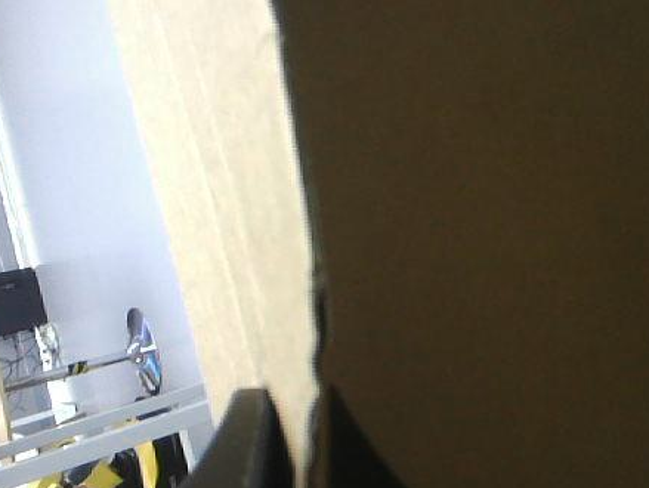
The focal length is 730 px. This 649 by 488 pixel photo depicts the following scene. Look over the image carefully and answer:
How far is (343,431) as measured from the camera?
0.10 m

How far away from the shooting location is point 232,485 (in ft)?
0.28

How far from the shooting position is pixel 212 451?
0.305 feet

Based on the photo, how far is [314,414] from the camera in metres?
0.10
